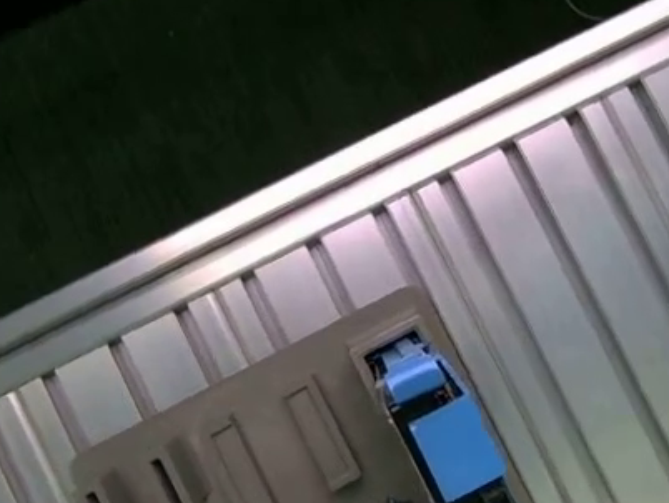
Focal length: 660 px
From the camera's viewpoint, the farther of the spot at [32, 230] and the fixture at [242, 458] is the spot at [32, 230].
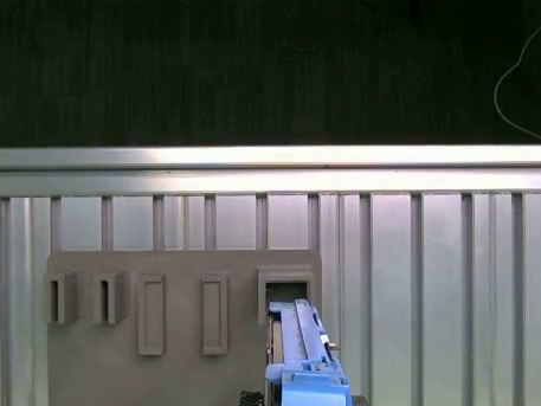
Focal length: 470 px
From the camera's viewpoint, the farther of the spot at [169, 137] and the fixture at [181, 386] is the spot at [169, 137].
